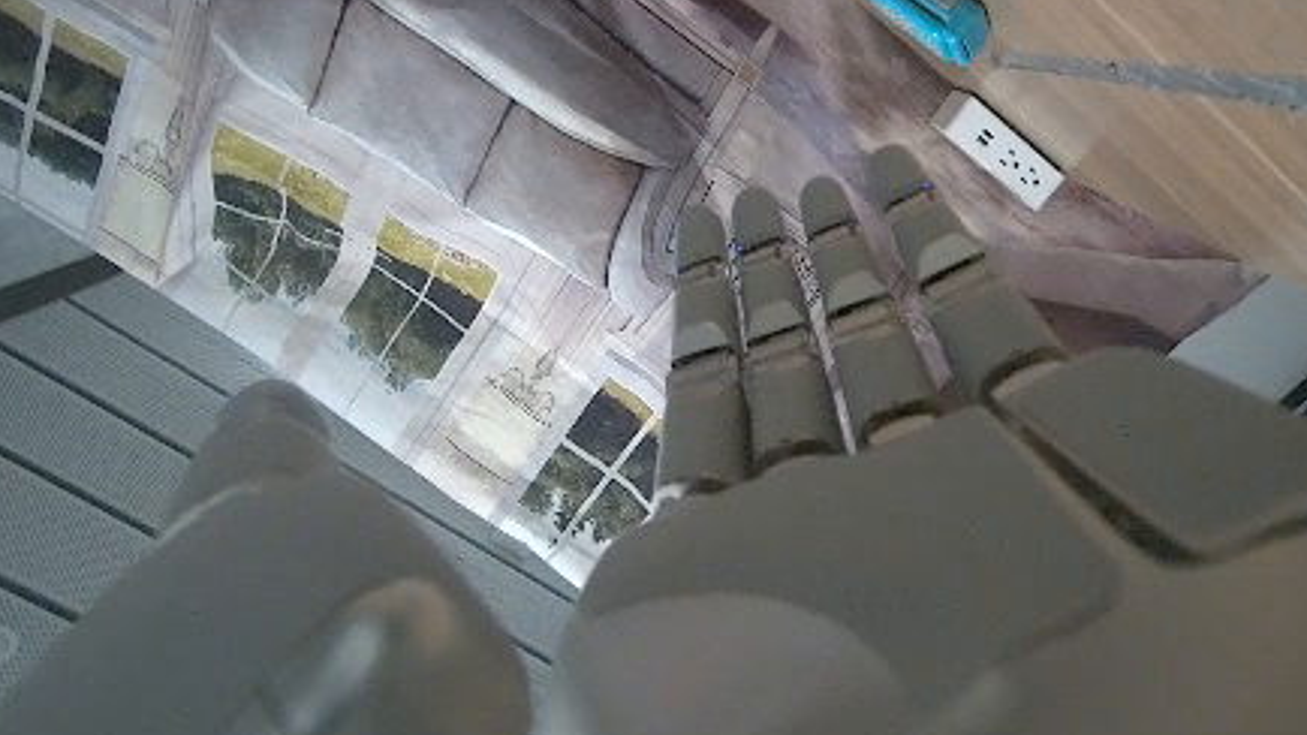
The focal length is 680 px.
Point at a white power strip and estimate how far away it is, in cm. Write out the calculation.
Pixel: (968, 121)
Opposite edges: (946, 103), (1050, 194)
Apparent size = √((1050 − 946)² + (194 − 103)²) = 138 px
Physical size ≈ 14.6 cm
Depth = focal length × physical size / apparent size = 680 × 14.6 / 138 = 71.9 cm
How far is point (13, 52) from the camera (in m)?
0.822
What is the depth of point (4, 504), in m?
1.284
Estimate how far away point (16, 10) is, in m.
0.805
